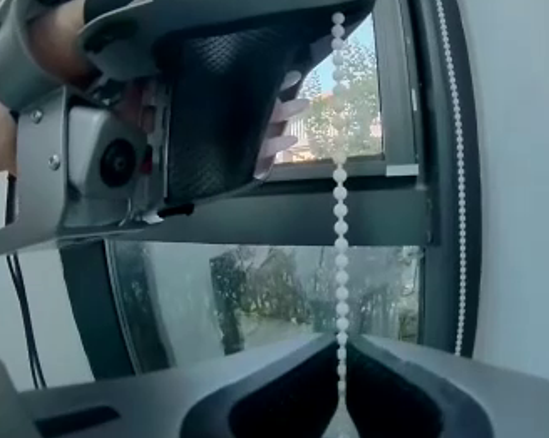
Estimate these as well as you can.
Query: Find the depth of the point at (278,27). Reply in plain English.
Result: Roughly 9.7 centimeters.
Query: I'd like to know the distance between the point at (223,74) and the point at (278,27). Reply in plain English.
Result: About 3.3 centimeters, straight-line.
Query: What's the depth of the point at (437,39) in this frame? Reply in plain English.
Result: 15.7 centimeters, roughly.
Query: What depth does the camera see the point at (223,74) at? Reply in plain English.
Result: That's 11.1 centimeters.
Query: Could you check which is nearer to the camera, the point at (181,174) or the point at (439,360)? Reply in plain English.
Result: Should be the point at (439,360).
